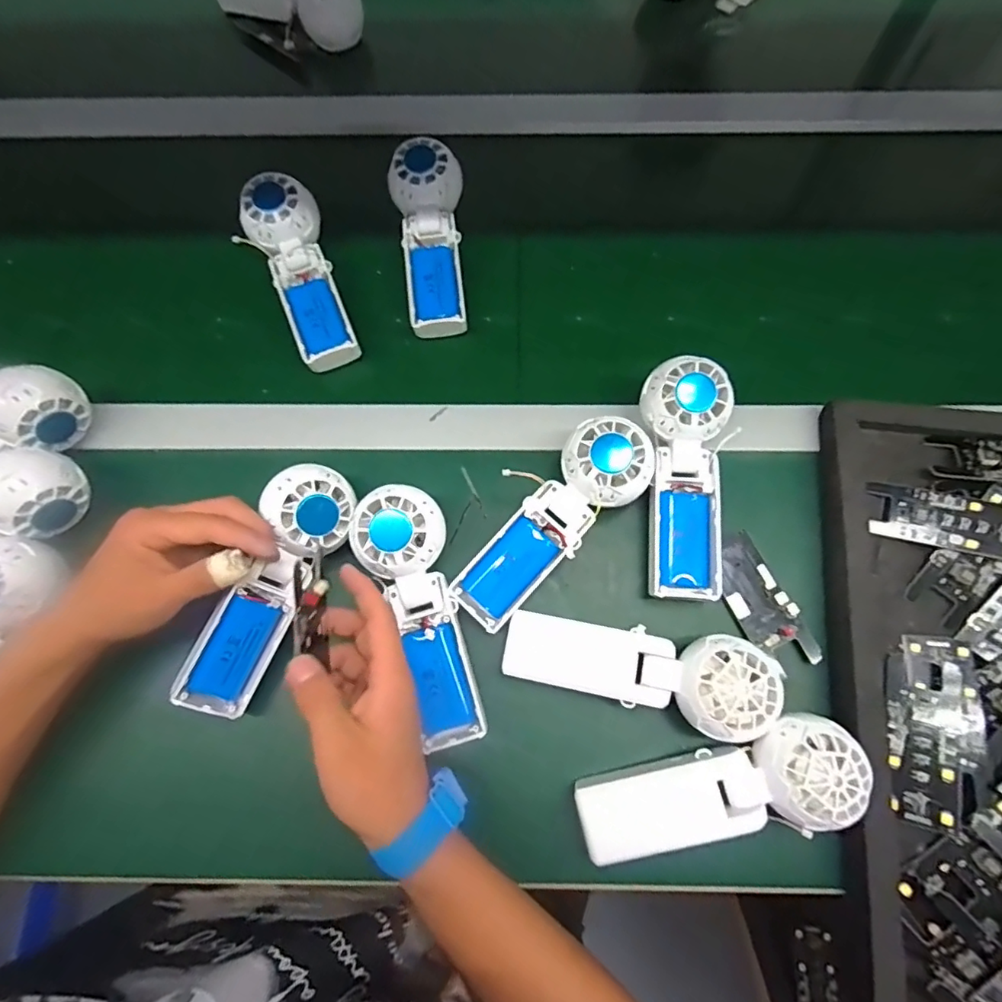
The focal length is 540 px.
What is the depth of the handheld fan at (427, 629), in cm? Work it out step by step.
Edges: (382, 485), (462, 744)
True size ≈ 18.1 cm
Size in pixels = √((462 - 382)² + (744 - 485)²) = 271 px
Distance from the camera = focal length × true size / size in pixels = 540 × 18.1 / 271 = 36.1 cm
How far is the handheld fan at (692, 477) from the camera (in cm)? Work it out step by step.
Edges: (686, 356), (686, 599)
True size ≈ 17.6 cm
Size in pixels = 599 - 356 = 243 px
Distance from the camera = focal length × true size / size in pixels = 540 × 17.6 / 243 = 39.1 cm
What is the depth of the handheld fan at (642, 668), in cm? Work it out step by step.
Edges: (509, 622), (782, 706)
True size ≈ 18.7 cm
Size in pixels = √((782 - 509)² + (706 - 622)²) = 286 px
Distance from the camera = focal length × true size / size in pixels = 540 × 18.7 / 286 = 35.3 cm
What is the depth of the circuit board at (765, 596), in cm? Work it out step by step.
Edges: (728, 538), (817, 664)
True size ≈ 11.1 cm
Size in pixels = √((817 - 728)² + (664 - 538)²) = 154 px
Distance from the camera = focal length × true size / size in pixels = 540 × 11.1 / 154 = 38.9 cm
